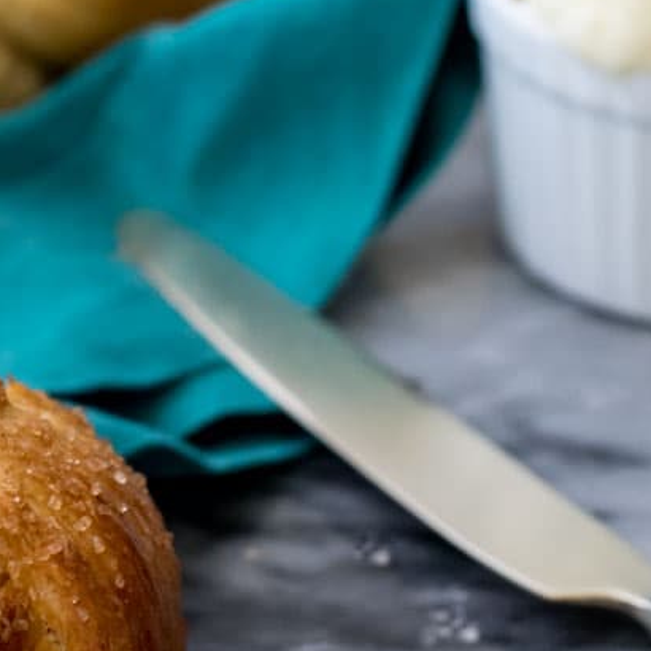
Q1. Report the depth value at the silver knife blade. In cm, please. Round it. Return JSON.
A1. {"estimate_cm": 58}

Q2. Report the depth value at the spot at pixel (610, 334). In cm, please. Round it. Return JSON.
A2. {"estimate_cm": 61}

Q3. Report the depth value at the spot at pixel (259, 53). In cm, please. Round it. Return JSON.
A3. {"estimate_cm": 63}

